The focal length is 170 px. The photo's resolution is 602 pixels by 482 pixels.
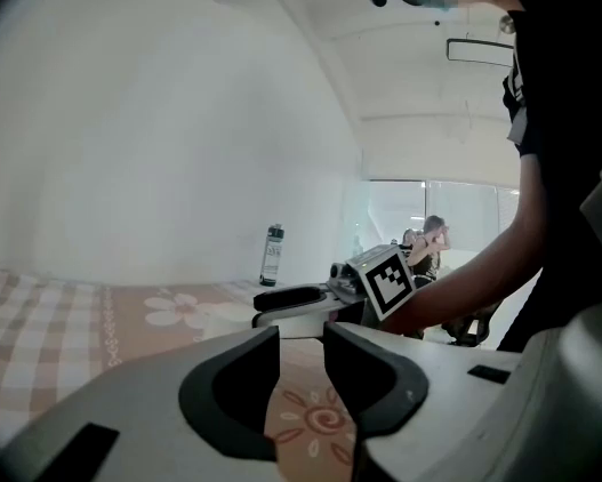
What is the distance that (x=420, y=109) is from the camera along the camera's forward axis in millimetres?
1834

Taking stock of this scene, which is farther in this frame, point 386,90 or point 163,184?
point 386,90

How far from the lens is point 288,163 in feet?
2.796

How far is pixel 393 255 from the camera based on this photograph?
15.4 cm

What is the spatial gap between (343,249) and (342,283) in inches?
62.80

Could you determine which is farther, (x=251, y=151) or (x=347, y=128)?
(x=347, y=128)

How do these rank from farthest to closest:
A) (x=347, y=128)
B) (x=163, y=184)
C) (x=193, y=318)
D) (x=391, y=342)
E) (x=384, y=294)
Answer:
(x=347, y=128)
(x=163, y=184)
(x=193, y=318)
(x=384, y=294)
(x=391, y=342)

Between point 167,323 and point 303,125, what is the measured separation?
1102 millimetres

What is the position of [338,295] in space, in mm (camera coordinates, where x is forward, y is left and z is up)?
(161, -36, -53)

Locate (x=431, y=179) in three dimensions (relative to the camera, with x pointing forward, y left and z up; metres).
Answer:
(2.103, -1.932, 0.899)

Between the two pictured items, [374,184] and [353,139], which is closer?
[353,139]

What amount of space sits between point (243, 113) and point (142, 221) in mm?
534

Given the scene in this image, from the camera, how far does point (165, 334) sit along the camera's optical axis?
0.232 meters

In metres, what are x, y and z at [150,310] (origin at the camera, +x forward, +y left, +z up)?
(0.278, 0.314, -0.147)

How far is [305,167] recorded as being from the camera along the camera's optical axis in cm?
98.4

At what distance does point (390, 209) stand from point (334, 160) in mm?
1817

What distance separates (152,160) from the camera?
35.1 centimetres

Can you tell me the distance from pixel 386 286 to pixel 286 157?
84.3 centimetres

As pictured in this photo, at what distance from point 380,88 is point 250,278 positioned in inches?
111.05

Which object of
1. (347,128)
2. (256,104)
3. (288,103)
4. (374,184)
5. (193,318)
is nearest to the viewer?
(193,318)

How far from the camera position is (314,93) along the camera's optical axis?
0.957 meters

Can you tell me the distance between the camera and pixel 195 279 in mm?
522

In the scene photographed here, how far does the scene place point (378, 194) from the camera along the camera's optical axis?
267.1 centimetres
